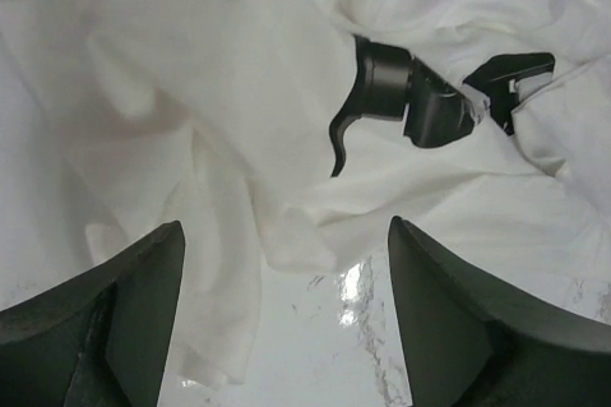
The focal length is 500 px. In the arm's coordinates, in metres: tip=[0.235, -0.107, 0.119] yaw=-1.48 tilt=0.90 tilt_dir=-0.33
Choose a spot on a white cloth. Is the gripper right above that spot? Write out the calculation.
White cloth: pixel (181, 1)
Where the gripper would land: (184, 190)
Error right in the picture: about -0.013 m
Error up in the picture: about 0.078 m
Picture right, in the arm's axes = (cos(yaw), sin(yaw)) = (cos(-1.48), sin(-1.48)) = (0.091, -0.996)
Picture up, in the arm's axes = (-sin(yaw), cos(yaw)) = (0.996, 0.091)
Move = error right * picture right + error up * picture up = -0.013 * (0.091, -0.996) + 0.078 * (0.996, 0.091) = (0.077, 0.020) m
Target = tip + move = (0.235, -0.107) + (0.077, 0.020) = (0.312, -0.087) m
Distance to move = sqrt(0.077^2 + 0.020^2) = 0.080 m
Lined up (within 0.02 m)? 0.080 >= 0.02, so no
